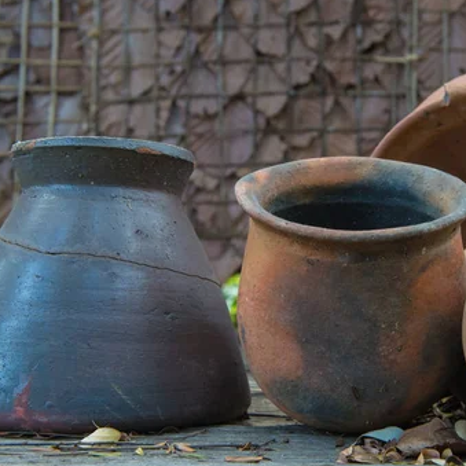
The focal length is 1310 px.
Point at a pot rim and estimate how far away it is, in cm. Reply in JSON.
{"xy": [353, 235], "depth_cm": 90.5}
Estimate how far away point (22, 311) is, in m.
0.99
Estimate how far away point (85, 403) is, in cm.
97.0
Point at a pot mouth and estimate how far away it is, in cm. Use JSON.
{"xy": [356, 198], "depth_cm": 102.9}
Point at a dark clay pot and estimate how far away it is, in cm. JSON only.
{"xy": [92, 303], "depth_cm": 99.3}
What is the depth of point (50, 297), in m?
0.99
